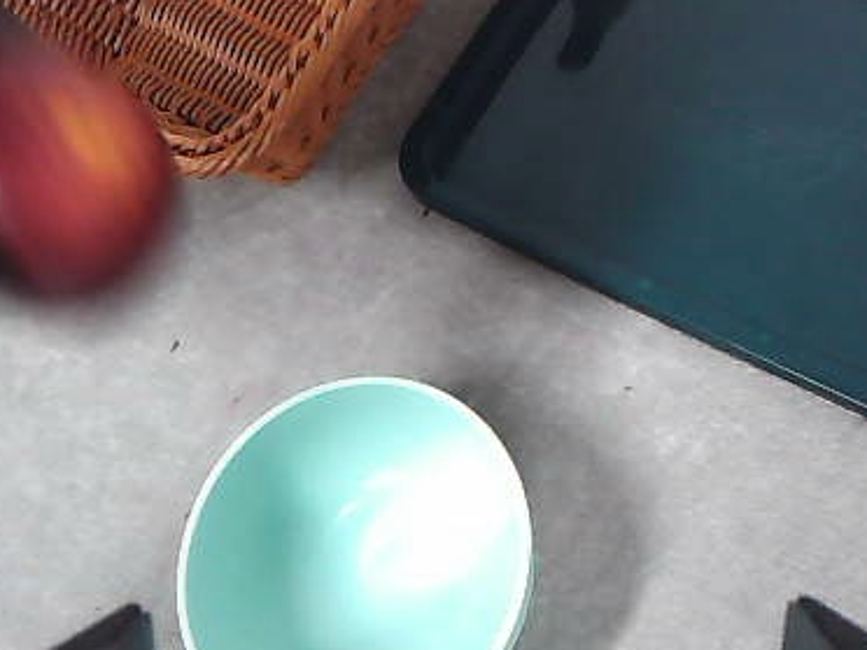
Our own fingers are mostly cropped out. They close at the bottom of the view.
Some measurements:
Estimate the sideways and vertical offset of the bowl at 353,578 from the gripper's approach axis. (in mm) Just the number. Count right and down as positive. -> (-43, 134)
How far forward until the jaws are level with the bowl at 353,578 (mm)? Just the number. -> 229
